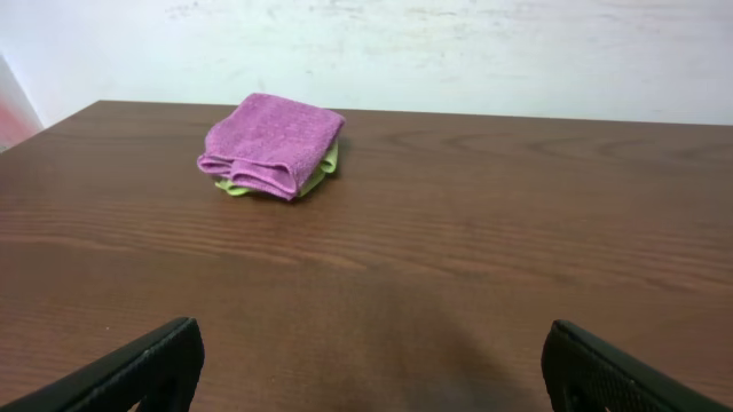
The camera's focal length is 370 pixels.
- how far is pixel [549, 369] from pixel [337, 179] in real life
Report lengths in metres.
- 0.370 m.
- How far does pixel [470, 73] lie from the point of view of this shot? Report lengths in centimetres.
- 58.1 cm.
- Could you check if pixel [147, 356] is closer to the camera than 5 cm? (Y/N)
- N.
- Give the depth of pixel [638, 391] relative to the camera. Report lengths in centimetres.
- 6.3 cm.
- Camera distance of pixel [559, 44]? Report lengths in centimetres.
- 54.1 cm.
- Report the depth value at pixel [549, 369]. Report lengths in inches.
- 3.6 in.
